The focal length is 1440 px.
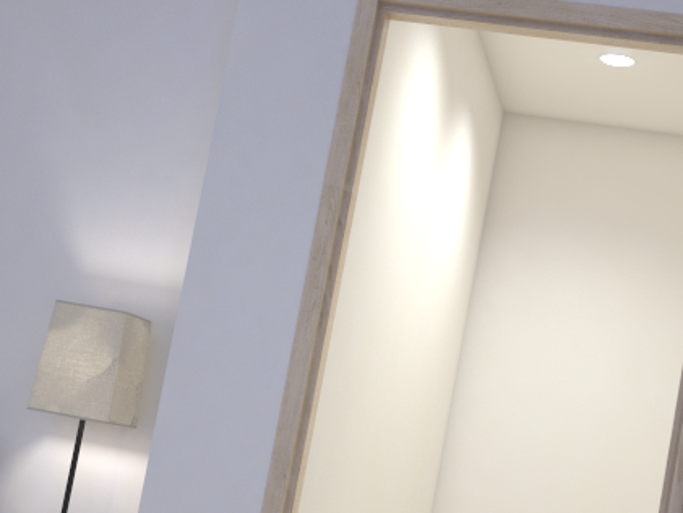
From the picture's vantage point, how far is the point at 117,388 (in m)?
3.45

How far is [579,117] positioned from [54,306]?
2955 millimetres

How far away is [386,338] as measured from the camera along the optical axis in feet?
14.2

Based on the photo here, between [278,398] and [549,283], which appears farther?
[549,283]

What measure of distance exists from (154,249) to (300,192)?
0.55 metres

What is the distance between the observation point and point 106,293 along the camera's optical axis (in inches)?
148

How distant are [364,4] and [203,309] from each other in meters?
0.82

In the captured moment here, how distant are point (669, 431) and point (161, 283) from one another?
2840 millimetres

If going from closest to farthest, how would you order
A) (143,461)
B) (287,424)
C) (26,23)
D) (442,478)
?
1. (287,424)
2. (143,461)
3. (26,23)
4. (442,478)

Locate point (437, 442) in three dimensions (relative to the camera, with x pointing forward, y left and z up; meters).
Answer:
(5.77, -0.39, -0.75)

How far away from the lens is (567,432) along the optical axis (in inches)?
233

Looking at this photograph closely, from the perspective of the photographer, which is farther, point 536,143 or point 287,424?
point 536,143

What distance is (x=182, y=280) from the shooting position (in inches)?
146

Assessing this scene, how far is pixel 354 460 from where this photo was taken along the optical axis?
4.13 meters

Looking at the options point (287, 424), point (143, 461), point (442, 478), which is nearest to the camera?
point (287, 424)

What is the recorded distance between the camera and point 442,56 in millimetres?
4508

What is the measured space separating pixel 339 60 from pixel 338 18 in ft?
0.34

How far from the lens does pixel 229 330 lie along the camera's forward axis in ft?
11.0

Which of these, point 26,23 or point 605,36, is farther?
point 26,23

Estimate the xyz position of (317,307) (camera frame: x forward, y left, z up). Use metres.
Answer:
(3.33, 0.06, -0.12)

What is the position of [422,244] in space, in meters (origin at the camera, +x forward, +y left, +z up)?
(4.70, -0.26, 0.04)

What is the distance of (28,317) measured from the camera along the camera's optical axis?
149 inches

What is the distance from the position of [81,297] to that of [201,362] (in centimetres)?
56
